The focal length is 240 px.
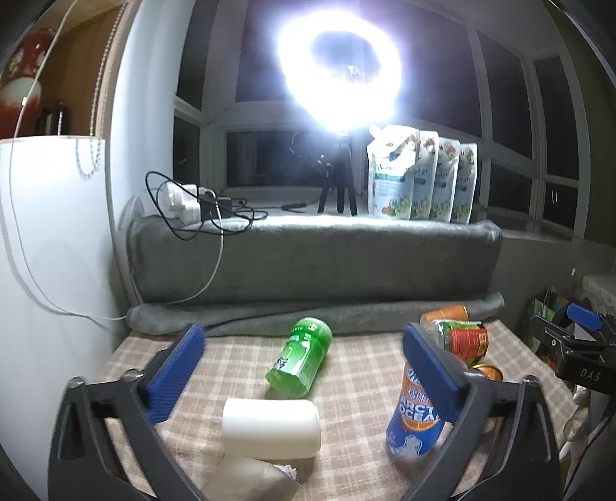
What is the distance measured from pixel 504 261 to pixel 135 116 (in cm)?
97.9

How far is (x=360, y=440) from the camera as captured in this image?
21.5 centimetres

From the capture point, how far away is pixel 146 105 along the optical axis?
0.409 meters

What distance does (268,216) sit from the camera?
43.3 cm

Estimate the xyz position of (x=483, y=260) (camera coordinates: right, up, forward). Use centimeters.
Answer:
(41.8, -1.0, 43.6)

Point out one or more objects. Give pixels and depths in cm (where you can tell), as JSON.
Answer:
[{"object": "orange cup", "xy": [442, 312], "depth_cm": 37.4}, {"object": "blue-and-orange cup", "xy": [414, 420], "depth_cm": 16.2}, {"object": "grey blanket roll", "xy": [316, 314]}, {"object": "white cup", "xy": [271, 428], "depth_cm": 18.1}, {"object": "green cup", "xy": [300, 358], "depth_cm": 29.2}]

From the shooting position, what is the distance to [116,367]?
0.901ft

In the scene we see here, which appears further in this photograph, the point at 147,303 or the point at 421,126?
the point at 421,126

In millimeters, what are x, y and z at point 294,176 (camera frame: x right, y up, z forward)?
(-47, 395, 1134)

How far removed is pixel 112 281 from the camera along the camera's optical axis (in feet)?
1.252

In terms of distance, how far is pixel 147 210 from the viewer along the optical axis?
0.509 metres

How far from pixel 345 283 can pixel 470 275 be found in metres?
0.307

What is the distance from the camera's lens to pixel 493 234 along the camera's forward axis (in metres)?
0.422

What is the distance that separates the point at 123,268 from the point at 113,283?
4.0cm

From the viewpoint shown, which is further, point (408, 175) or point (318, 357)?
point (408, 175)

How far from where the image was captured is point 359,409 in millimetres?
264

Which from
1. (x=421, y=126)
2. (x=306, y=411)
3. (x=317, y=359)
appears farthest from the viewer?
(x=421, y=126)

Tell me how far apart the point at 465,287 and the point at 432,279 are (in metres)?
0.111
